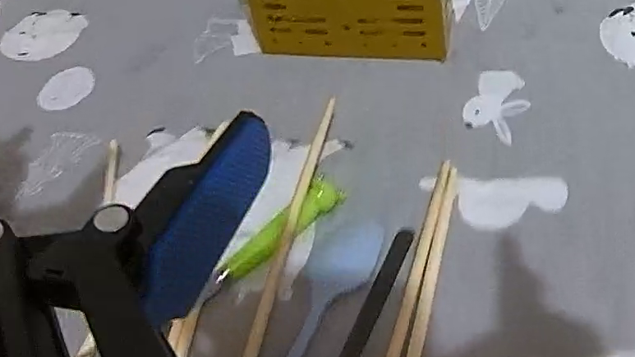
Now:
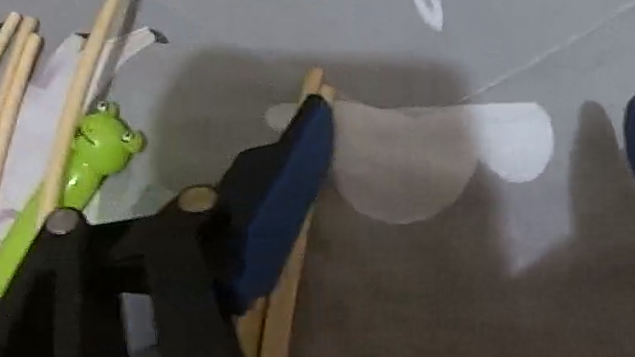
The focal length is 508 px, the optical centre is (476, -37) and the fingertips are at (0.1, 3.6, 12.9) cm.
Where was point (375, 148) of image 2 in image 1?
[478, 197]
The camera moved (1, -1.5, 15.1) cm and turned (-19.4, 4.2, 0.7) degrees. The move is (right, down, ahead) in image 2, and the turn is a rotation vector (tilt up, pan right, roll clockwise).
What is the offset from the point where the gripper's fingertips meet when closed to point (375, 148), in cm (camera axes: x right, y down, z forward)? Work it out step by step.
Match in image 1: (478, 197)
Lens distortion: too large to triangulate
Depth by eye ~ 12.8 cm
Right of the camera ~ -2.7 cm
Down from the camera ~ 5.0 cm
Offset = (right, down, depth) - fingertips = (-2.7, 5.0, 12.8) - (0.1, 3.6, 12.9) = (-2.8, 1.4, -0.1) cm
Between the fingers? maybe
